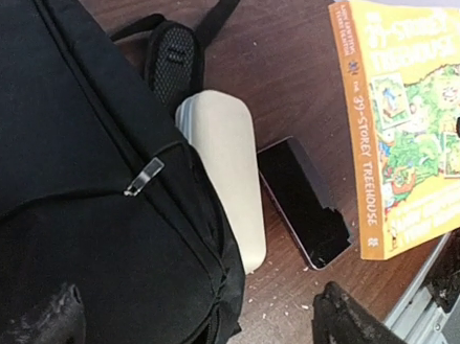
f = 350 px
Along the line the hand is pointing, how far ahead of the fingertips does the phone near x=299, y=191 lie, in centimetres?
24.6cm

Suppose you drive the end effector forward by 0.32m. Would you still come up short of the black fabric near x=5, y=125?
No

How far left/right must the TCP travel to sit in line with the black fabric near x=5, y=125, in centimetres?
Left 14.2cm

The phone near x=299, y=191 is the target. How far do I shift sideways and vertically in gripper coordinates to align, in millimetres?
Right 111mm; down 137mm

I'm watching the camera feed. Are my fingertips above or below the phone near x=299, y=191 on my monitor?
Below

